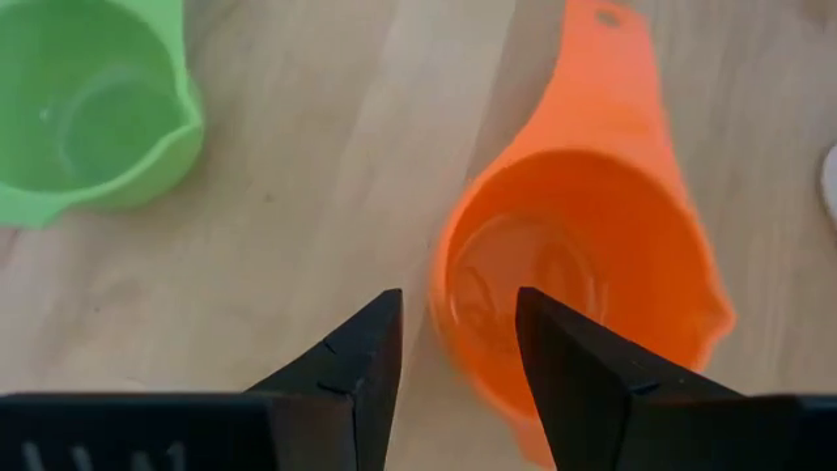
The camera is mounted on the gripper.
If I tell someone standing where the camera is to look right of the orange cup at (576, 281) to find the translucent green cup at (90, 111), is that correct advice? no
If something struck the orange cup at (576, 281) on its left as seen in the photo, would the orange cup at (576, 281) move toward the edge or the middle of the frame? the edge
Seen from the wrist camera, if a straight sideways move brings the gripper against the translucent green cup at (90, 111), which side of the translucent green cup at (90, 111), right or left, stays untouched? left
